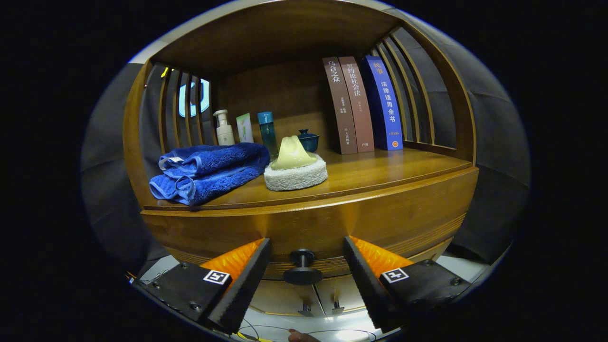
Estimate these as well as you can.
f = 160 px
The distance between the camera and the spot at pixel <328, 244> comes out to 13.4 cm.
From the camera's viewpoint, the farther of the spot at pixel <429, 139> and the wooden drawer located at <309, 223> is the spot at pixel <429, 139>.
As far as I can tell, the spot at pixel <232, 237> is 13.3 cm from the camera.
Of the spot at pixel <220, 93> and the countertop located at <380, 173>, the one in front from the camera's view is the countertop located at <380, 173>.
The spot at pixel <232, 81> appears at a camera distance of 38.9 cm.
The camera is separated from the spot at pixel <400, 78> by 24.4 cm.
